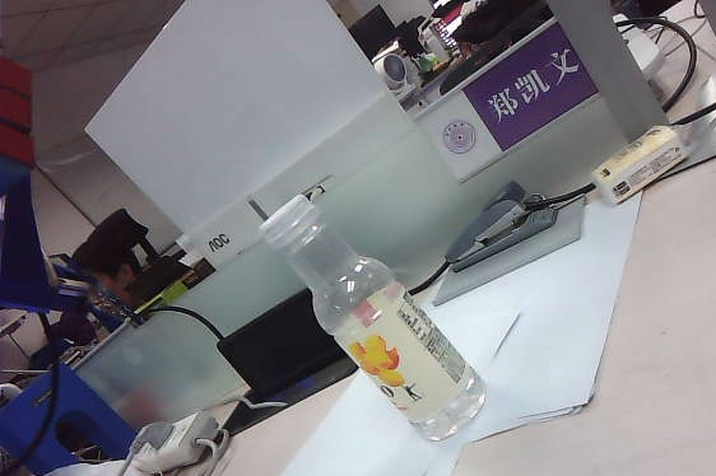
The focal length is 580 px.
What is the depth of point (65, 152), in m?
4.475
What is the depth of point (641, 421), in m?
0.324
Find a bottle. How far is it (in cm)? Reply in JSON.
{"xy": [384, 336], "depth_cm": 39.7}
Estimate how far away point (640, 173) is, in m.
0.538
